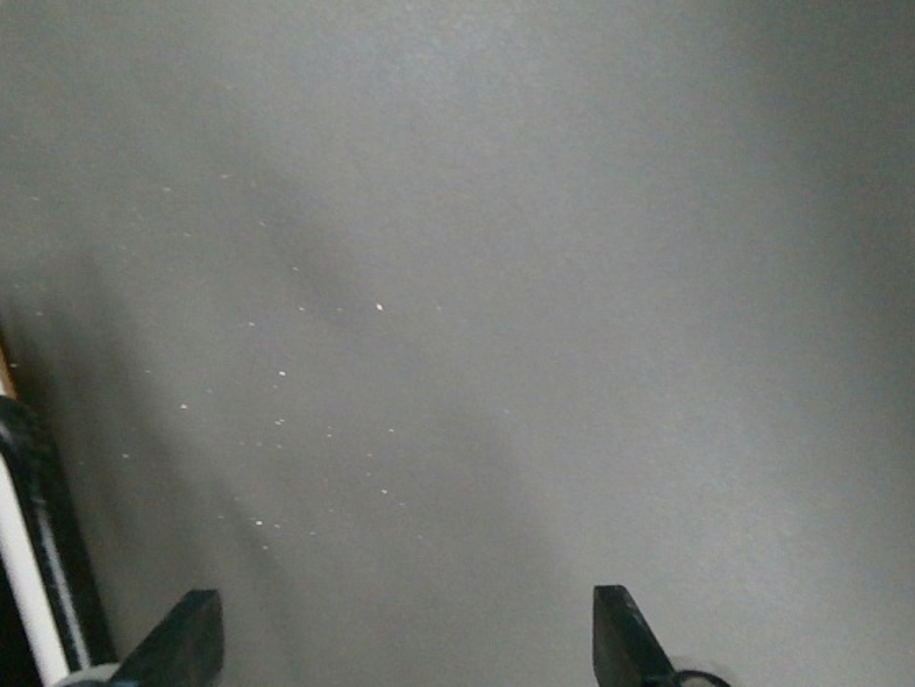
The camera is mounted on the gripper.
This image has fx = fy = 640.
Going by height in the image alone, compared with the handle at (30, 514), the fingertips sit lower.
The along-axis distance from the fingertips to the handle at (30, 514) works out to 3.1 cm.
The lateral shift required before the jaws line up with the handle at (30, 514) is 11.9 cm to the left.
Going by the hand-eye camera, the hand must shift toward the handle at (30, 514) up.
